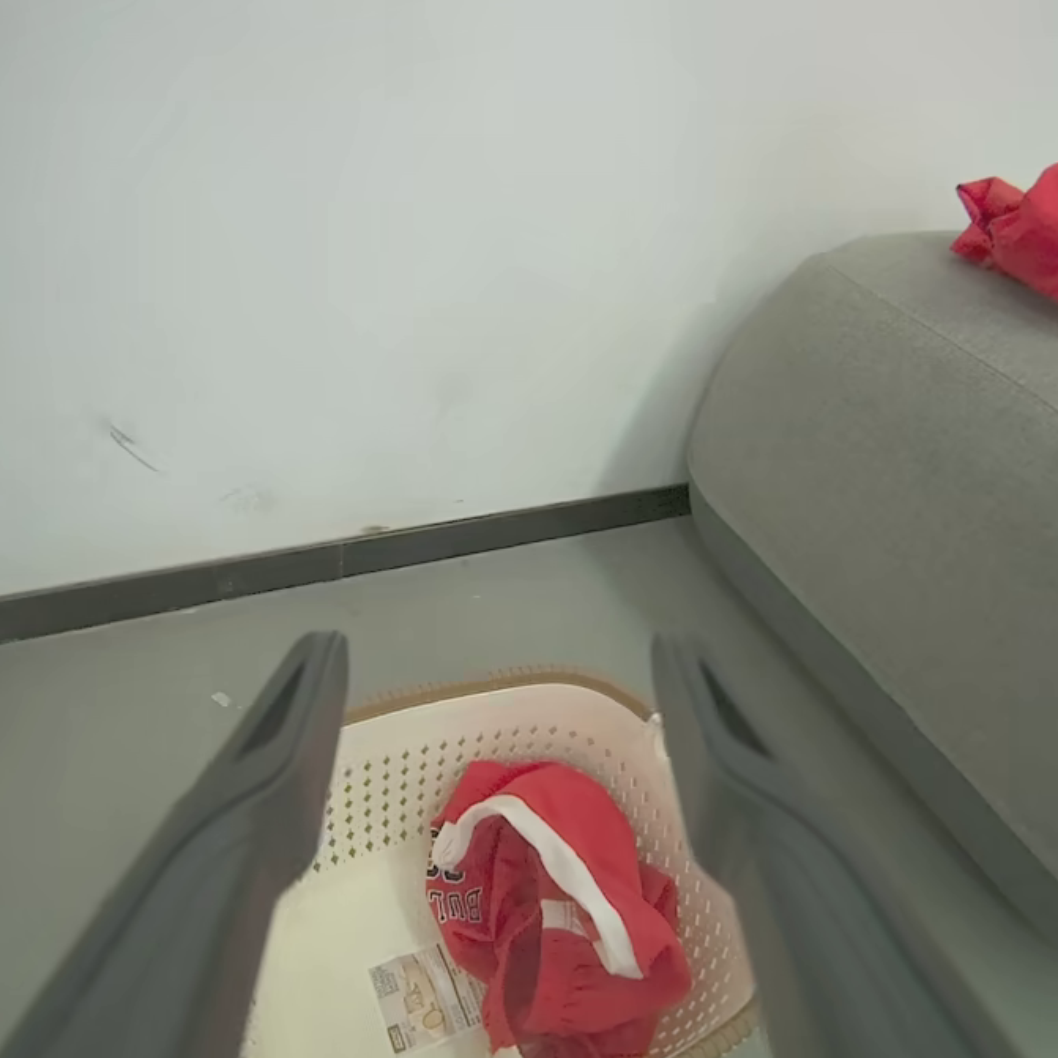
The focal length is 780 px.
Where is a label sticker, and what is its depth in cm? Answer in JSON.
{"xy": [426, 990], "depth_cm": 47.4}
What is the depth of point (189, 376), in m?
0.555
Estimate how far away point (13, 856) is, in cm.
50.7
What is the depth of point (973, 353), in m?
0.508
